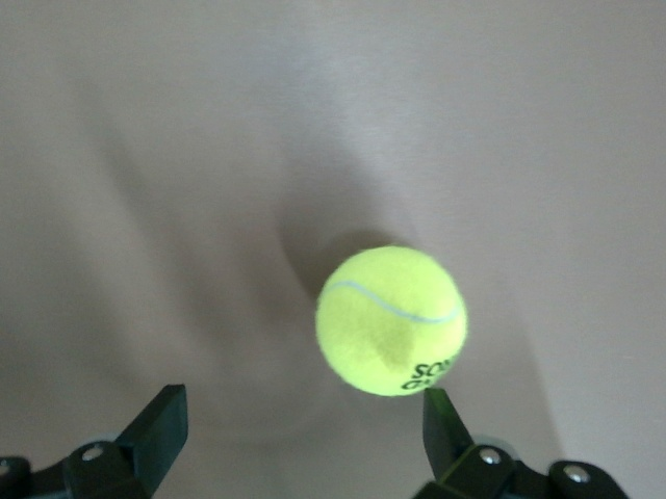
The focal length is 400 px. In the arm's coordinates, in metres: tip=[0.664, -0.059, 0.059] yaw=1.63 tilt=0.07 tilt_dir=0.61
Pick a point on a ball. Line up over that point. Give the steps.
Ball: at (391, 320)
Going straight down, the gripper lands at: (311, 342)
Offset right in the picture: about 0.034 m
Offset up in the picture: about 0.032 m
Picture right, in the arm's axes = (cos(yaw), sin(yaw)) = (cos(1.63), sin(1.63)) = (-0.059, 0.998)
Picture up, in the arm's axes = (-sin(yaw), cos(yaw)) = (-0.998, -0.059)
Move = offset right * picture right + offset up * picture up = 0.034 * (-0.059, 0.998) + 0.032 * (-0.998, -0.059) = (-0.034, 0.032) m
Goal = tip + move = (0.664, -0.059) + (-0.034, 0.032) = (0.630, -0.027) m
Distance to move = sqrt((-0.034)^2 + 0.032^2) = 0.047 m
Lined up to begin with (within 0.02 m)? 0.047 >= 0.02, so no
